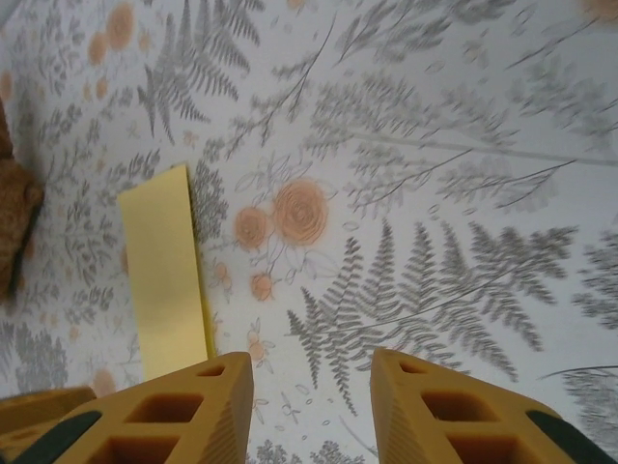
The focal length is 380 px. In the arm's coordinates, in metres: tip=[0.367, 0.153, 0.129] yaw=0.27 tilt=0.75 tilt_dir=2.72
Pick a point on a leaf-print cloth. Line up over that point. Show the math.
Leaf-print cloth: pixel (402, 161)
Going straight down, the gripper lands at: (445, 298)
Error right in the picture: about -0.021 m
Error up in the picture: about 0.068 m
Picture right, in the arm's axes = (cos(yaw), sin(yaw)) = (cos(0.27), sin(0.27)) = (0.964, 0.267)
Picture up, in the arm's axes = (-sin(yaw), cos(yaw)) = (-0.267, 0.964)
Move = error right * picture right + error up * picture up = -0.021 * (0.964, 0.267) + 0.068 * (-0.267, 0.964) = (-0.038, 0.060) m
Target = tip + move = (0.367, 0.153) + (-0.038, 0.060) = (0.329, 0.213) m
Length of the move = sqrt((-0.038)^2 + 0.060^2) = 0.071 m
Lined up already (within 0.02 m)? 0.071 >= 0.02, so no
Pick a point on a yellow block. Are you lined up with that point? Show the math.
Yellow block: pixel (164, 273)
Going straight down, the gripper lands at: (445, 298)
Error right in the picture: about -0.223 m
Error up in the picture: about -0.002 m
Picture right, in the arm's axes = (cos(yaw), sin(yaw)) = (cos(0.27), sin(0.27)) = (0.964, 0.267)
Picture up, in the arm's axes = (-sin(yaw), cos(yaw)) = (-0.267, 0.964)
Move = error right * picture right + error up * picture up = -0.223 * (0.964, 0.267) + (-0.002) * (-0.267, 0.964) = (-0.214, -0.061) m
Target = tip + move = (0.367, 0.153) + (-0.214, -0.061) = (0.153, 0.092) m
Length of the move = sqrt((-0.214)^2 + (-0.061)^2) = 0.223 m
Lined up (within 0.02 m)? 0.223 >= 0.02, so no
